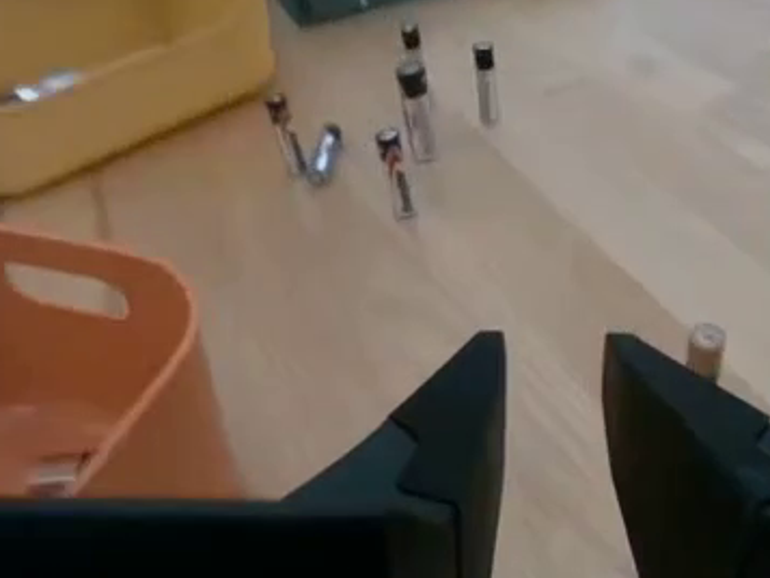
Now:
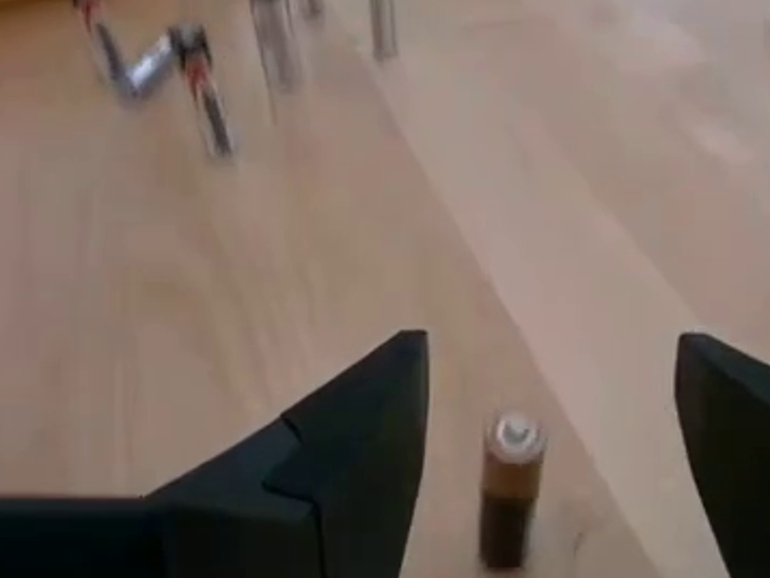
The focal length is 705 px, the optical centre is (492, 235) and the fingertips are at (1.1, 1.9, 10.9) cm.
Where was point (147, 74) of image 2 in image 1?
[326, 163]
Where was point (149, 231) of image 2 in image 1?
[380, 275]
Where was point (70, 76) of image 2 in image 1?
[262, 173]
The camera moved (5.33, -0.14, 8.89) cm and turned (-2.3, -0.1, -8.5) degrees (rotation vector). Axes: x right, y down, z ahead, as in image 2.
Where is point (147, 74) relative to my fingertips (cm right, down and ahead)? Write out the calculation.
Match in image 1: (326, 163)
Lens distortion: small
Corrected for the turn = (326, 163) rotated by (2.3, 0.1, 8.5) degrees = (341, 111)
Disparity in x = 341 - 147 = 194 px
Pixels from centre = 341 - 492 = -151 px
Depth = (focal length * move right - pixels from centre * move ahead) / disparity = (705 * 5.33 - (-151) * 8.89) / 194 = (3757.65 - (-1342.39)) / 194 = 5100.04 / 194 = 26.3 cm
Right of the camera: about -13.0 cm
Down from the camera: about -6.1 cm
Offset = (right, down, depth) - fingertips = (-13.0, -6.1, 26.3) - (1.1, 1.9, 10.9) = (-14.1, -8.0, 15.4) cm
Between the fingers? no
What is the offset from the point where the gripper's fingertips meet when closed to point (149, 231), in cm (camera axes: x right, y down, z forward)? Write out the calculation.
Match in image 1: (380, 275)
Lens distortion: small
Corrected for the turn = (380, 275) rotated by (2.3, 0.1, 8.5) degrees = (379, 230)
Disparity in x = 379 - 149 = 230 px
Pixels from centre = 379 - 492 = -113 px
Depth = (focal length * move right - pixels from centre * move ahead) / disparity = (705 * 5.33 - (-113) * 8.89) / 230 = (3757.65 - (-1004.57)) / 230 = 4762.22 / 230 = 20.7 cm
Right of the camera = (x - centre x) * depth / focal length = (149 - 492) * 20.7 / 705 = -10.1 cm
Down from the camera = (y - centre y) * depth / focal length = (231 - 235) * 20.7 / 705 = -0.1 cm
Offset = (right, down, depth) - fingertips = (-10.1, -0.1, 20.7) - (1.1, 1.9, 10.9) = (-11.2, -2.0, 9.8) cm
Between the fingers? no
